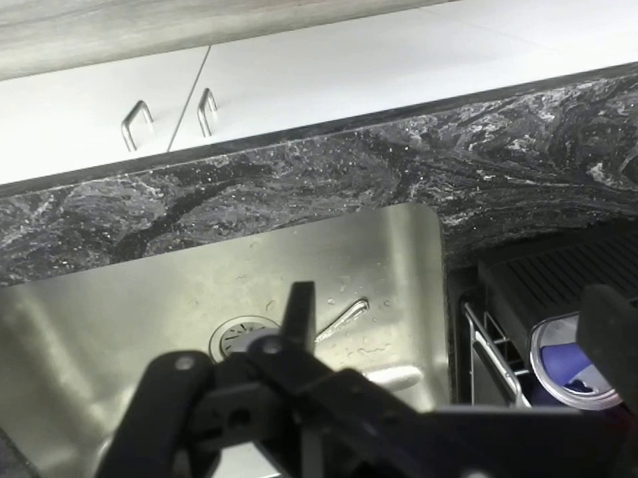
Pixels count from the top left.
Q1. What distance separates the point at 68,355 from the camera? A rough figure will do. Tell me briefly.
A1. About 72cm.

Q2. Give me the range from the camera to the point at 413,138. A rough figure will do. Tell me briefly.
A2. I'd say 45cm.

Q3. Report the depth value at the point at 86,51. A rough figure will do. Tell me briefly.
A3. Looks like 109cm.

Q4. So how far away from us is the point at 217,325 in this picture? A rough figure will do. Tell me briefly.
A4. That's 72cm.

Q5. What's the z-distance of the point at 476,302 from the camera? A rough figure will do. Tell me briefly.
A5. It's roughly 48cm from the lens.

